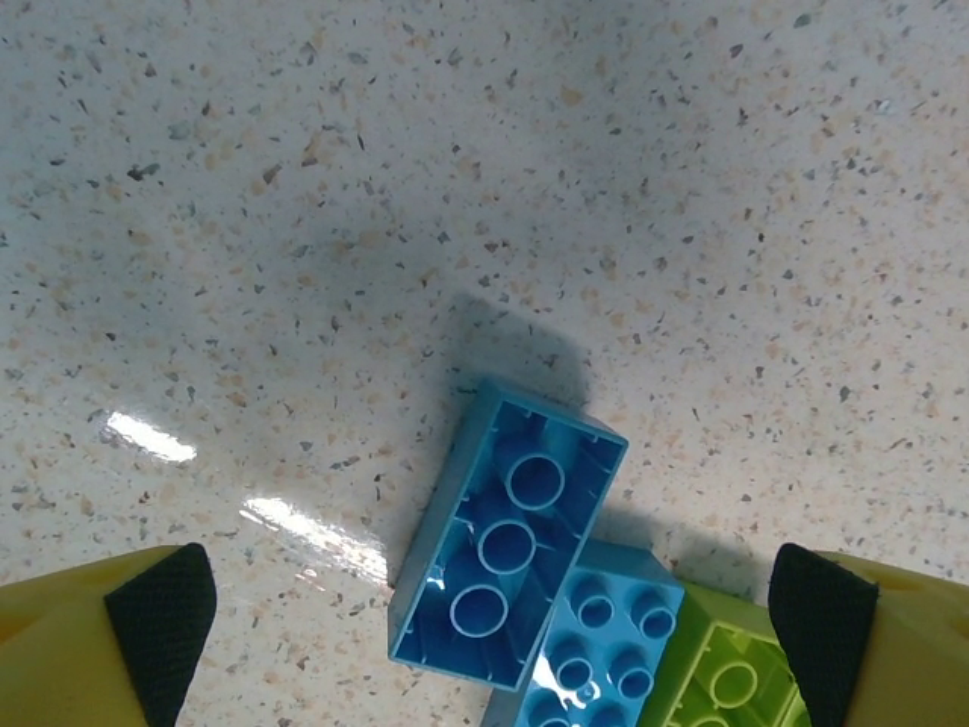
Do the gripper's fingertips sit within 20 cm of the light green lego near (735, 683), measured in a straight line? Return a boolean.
True

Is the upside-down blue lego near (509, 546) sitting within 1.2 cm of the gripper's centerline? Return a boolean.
False

